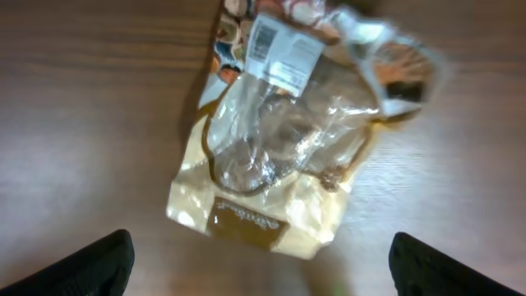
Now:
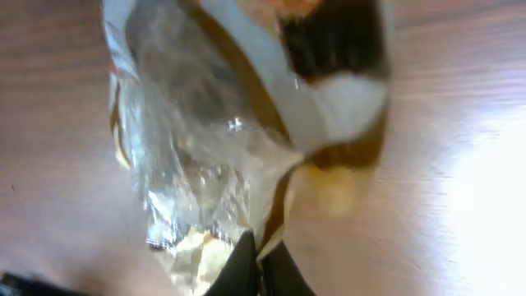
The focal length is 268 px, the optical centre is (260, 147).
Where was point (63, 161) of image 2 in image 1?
[94, 141]
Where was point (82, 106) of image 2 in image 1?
[156, 90]
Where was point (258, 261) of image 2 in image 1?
on the gripper
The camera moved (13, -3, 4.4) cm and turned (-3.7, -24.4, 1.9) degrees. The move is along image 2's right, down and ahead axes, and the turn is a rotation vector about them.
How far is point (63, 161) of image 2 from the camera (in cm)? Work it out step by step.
Same point in image 1: (94, 141)
Lens distortion: small
With the camera's turn undone = (94, 141) rotated by (3.7, 24.4, -1.9) degrees = (225, 128)
Parallax in x = 225 − 63 = 162 px
Pixels from centre = 225 − 260 = -35 px
Depth = (focal length × move right − pixels from centre × move ahead) / parallax = (268 × 13 − (-35) × 4.4) / 162 = (3484 − (-154)) / 162 = 3638 / 162 = 22.5 cm
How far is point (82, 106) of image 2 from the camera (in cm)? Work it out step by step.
Same point in image 1: (156, 90)
Lens distortion: small
With the camera's turn undone = (156, 90) rotated by (3.7, 24.4, -1.9) degrees = (272, 77)
Parallax in x = 272 − 82 = 190 px
Pixels from centre = 272 − 260 = 12 px
Depth = (focal length × move right − pixels from centre × move ahead) / parallax = (268 × 13 − 12 × 4.4) / 190 = (3484 − 52.8) / 190 = 3431.2 / 190 = 18.1 cm
